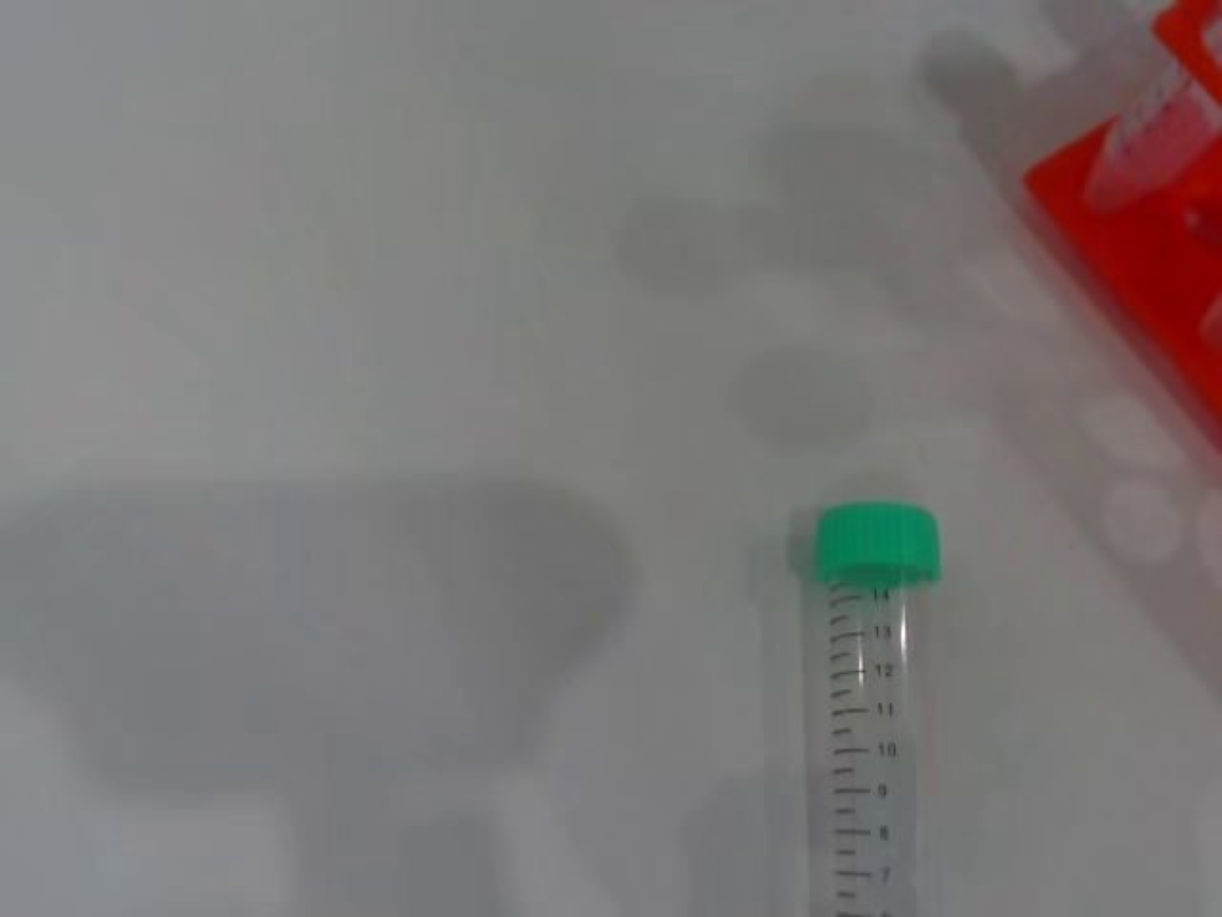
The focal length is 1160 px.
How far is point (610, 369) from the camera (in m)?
0.217
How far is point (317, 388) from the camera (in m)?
0.207
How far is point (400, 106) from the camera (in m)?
0.228
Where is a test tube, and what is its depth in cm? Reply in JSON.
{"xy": [875, 572], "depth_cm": 19.8}
